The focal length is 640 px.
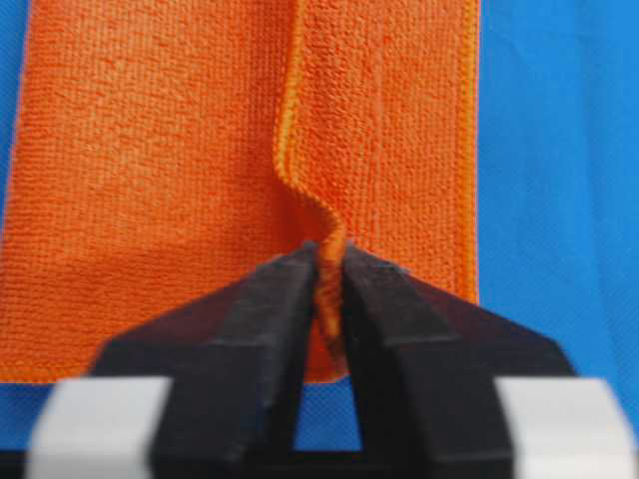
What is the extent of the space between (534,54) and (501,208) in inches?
2.02

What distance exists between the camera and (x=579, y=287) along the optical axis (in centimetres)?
19.1

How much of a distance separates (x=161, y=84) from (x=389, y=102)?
0.217 feet

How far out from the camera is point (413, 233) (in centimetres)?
18.1

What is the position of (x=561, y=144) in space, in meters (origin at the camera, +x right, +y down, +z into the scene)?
(0.079, -0.028, 0.197)

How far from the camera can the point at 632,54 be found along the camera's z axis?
204 millimetres

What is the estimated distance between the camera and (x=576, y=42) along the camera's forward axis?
0.666ft

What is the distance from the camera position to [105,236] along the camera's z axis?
0.575ft

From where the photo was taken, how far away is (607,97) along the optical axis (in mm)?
202

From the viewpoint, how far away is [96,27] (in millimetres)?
181

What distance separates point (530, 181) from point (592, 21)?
0.058m

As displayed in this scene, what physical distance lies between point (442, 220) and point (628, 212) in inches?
2.42

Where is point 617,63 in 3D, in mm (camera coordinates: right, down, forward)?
(99, -55, 203)

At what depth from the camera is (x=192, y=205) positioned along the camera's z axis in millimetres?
179

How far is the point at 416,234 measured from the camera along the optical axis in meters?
0.181

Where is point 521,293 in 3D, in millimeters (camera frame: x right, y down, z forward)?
(64, 18, 190)

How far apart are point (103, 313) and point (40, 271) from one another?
0.068 feet

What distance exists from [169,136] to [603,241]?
0.438ft
